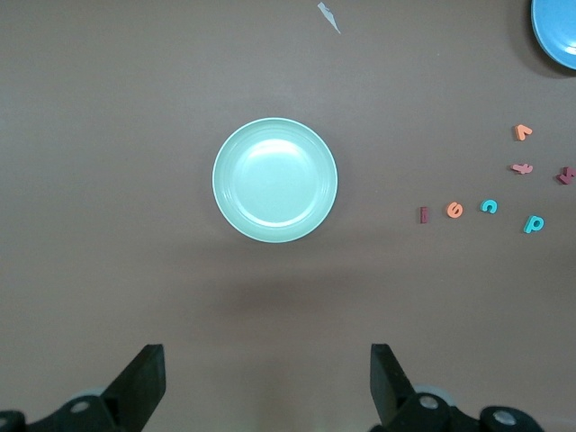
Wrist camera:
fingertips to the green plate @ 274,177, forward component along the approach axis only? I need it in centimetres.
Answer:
41.6
